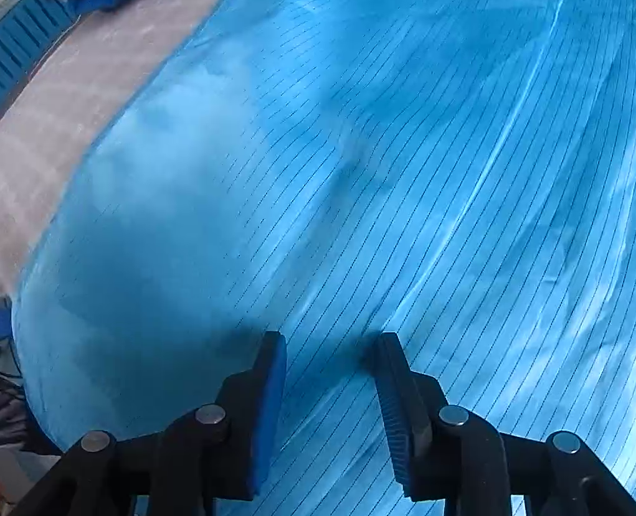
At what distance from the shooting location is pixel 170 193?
15.9 cm

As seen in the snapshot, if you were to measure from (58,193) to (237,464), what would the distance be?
0.807ft

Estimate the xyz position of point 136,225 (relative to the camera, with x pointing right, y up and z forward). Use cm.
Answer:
(-8.1, 1.4, 15.7)

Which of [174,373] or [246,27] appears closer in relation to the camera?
[174,373]

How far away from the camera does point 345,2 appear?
0.645ft

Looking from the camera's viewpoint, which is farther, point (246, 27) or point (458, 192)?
point (246, 27)

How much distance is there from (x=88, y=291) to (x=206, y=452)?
0.407 feet

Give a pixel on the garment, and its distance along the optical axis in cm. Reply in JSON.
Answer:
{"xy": [445, 153], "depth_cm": 14.3}

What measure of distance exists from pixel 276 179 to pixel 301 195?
0.54 inches

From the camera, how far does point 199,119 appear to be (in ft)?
0.565

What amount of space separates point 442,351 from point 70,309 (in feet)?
0.532

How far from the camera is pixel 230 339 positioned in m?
0.136

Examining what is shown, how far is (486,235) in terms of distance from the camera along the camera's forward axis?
5.00 inches

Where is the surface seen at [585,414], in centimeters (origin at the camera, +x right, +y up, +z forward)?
(8.6, -5.2, 9.4)

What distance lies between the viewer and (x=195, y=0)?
27.9cm

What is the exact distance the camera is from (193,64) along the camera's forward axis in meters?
0.188

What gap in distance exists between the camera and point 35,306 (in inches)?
6.29
